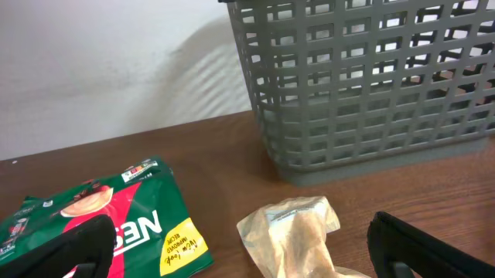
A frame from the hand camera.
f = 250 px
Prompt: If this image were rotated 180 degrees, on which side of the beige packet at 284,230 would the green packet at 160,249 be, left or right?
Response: right

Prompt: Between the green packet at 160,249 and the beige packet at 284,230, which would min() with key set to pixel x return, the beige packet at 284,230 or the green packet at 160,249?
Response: the green packet

